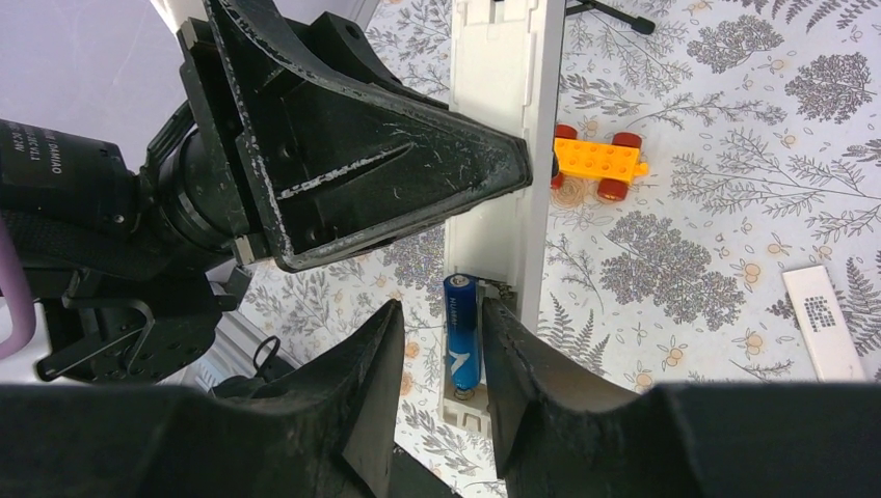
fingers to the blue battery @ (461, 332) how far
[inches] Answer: 0.4 inches from the fingertips.
